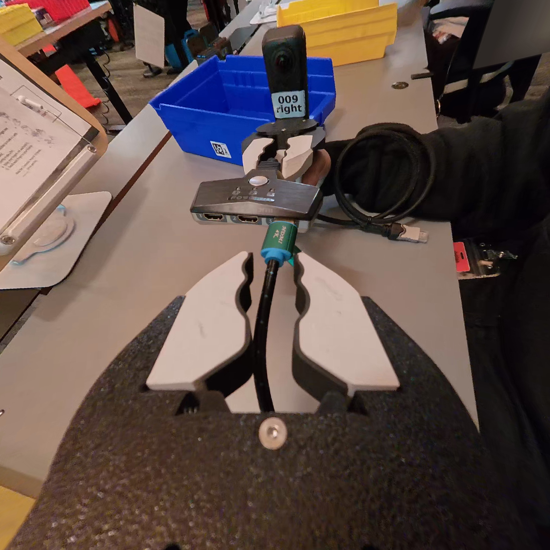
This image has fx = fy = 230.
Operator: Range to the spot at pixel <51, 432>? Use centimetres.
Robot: 26.2 cm.
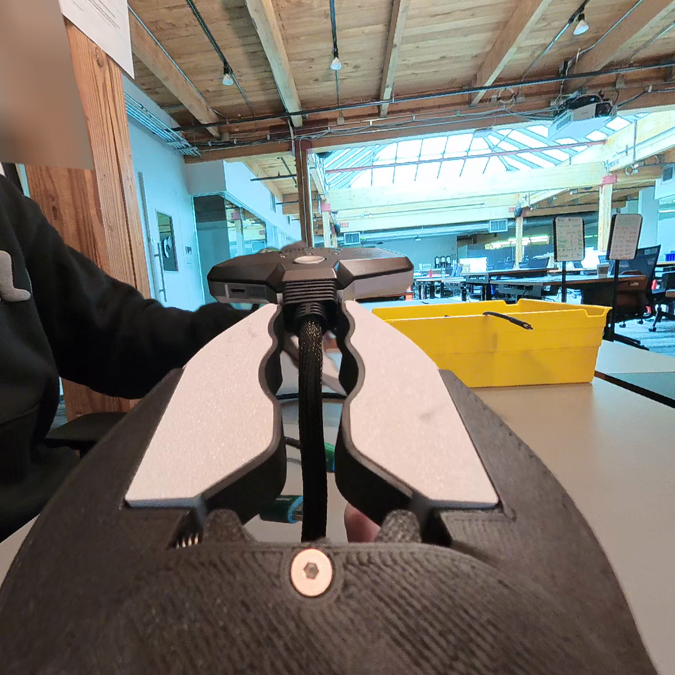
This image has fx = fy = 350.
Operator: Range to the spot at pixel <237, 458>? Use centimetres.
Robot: 6.9 cm.
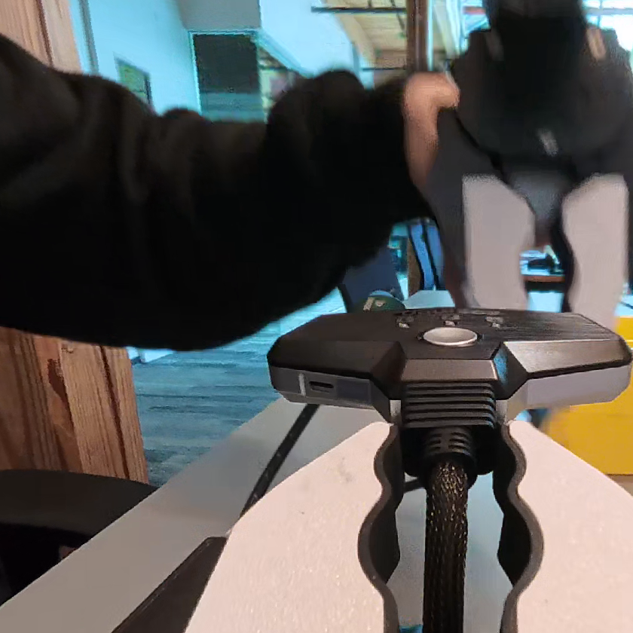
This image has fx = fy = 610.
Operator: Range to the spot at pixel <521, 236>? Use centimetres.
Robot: 25.1 cm.
